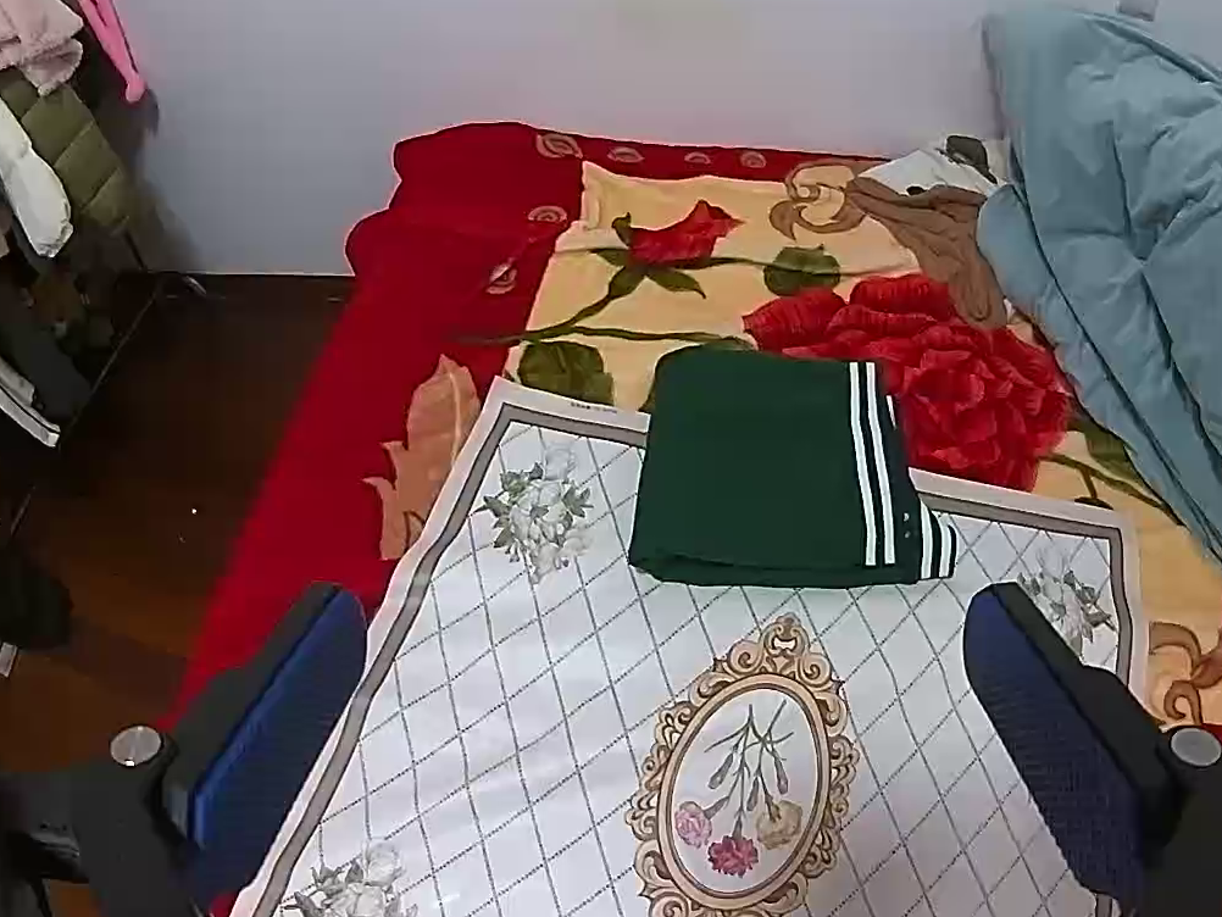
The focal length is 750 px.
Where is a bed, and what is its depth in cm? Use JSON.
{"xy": [461, 203], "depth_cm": 118.9}
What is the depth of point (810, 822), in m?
0.605
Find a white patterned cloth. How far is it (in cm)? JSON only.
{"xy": [559, 763], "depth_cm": 63.6}
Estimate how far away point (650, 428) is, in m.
0.867
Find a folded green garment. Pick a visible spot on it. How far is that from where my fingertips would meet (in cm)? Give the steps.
Where the fingertips would meet: at (659, 565), depth ≈ 13.1 cm
Folded green garment: at (766, 477), depth ≈ 80.2 cm
Ahead = object depth - fingertip depth = 80.2 - 13.1 = 67.1 cm
Right of the fingertips ≈ 11.5 cm
Down from the fingertips ≈ 8.2 cm
Total distance = √(ahead² + right² + down²) = √(67.1² + 11.5² + 8.2²) = 68.6 cm
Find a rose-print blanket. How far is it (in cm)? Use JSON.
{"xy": [912, 361], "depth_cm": 96.2}
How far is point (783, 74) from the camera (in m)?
1.193
